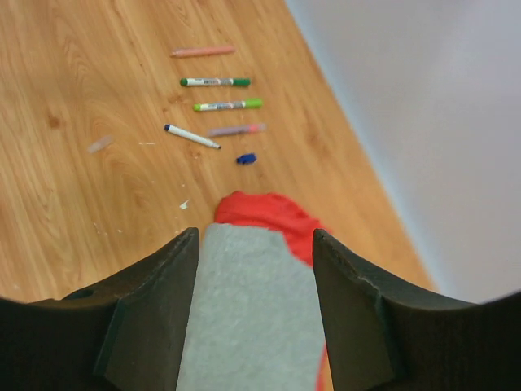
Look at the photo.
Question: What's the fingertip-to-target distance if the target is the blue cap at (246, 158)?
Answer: Approximately 34.7 cm

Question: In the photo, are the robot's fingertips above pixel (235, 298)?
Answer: Yes

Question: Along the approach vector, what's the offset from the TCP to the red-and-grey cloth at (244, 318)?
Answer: Approximately 4.2 cm

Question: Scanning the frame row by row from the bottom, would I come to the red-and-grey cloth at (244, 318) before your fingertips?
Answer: Yes

